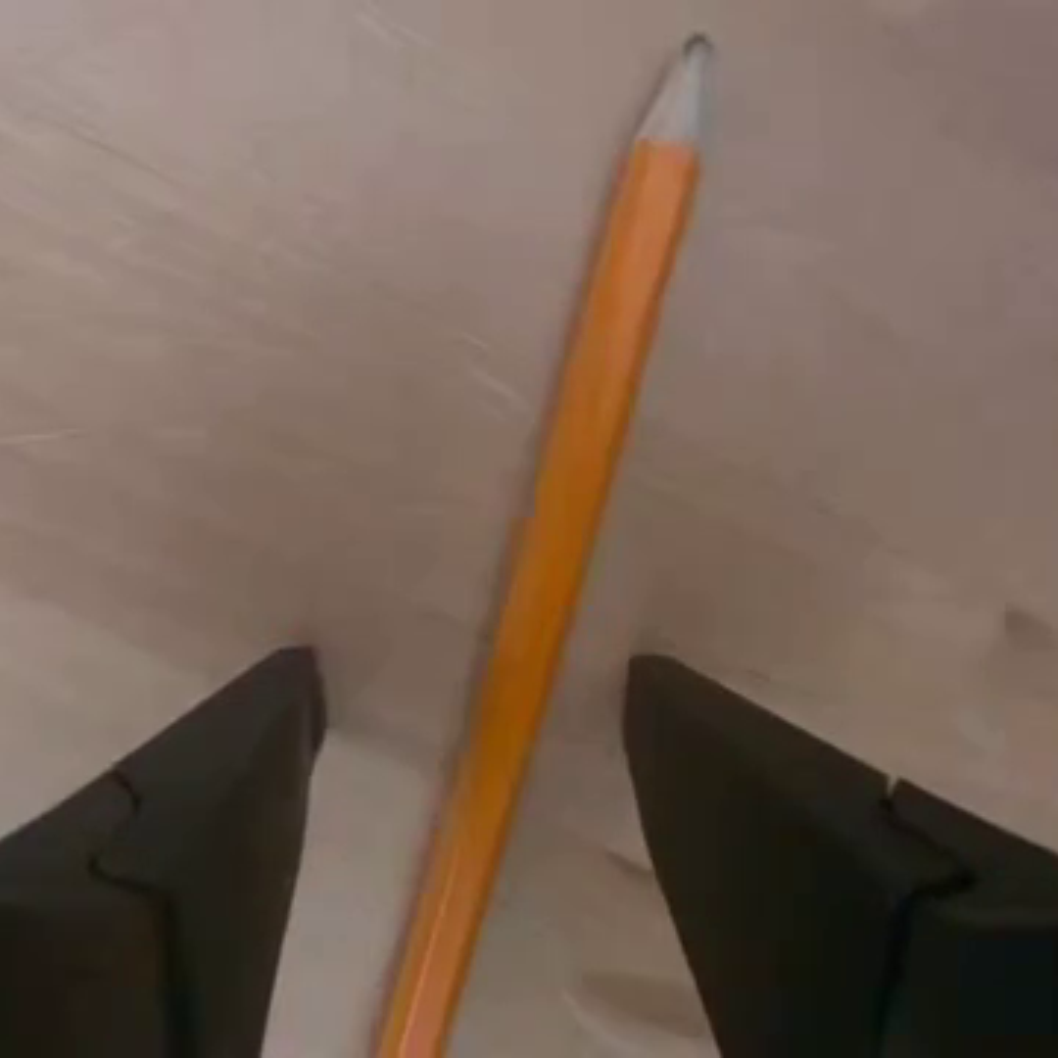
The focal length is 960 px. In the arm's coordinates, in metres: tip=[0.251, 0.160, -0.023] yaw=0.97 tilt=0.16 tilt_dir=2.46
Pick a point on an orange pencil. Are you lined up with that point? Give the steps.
Orange pencil: pixel (650, 204)
Going straight down, the gripper lands at: (482, 689)
Offset right in the picture ≈ 0.014 m
Offset up in the picture ≈ 0.052 m
Picture right, in the arm's axes = (cos(yaw), sin(yaw)) = (cos(0.97), sin(0.97)) = (0.565, 0.825)
Picture up, in the arm's axes = (-sin(yaw), cos(yaw)) = (-0.825, 0.565)
Move = offset right · picture right + offset up · picture up = 0.014 · (0.565, 0.825) + 0.052 · (-0.825, 0.565) = (-0.035, 0.041) m
Target = tip + move = (0.251, 0.160) + (-0.035, 0.041) = (0.216, 0.201) m
Distance to move = √((-0.035)² + 0.041²) = 0.054 m
Lined up (within 0.02 m)? 0.054 ≥ 0.02, so no
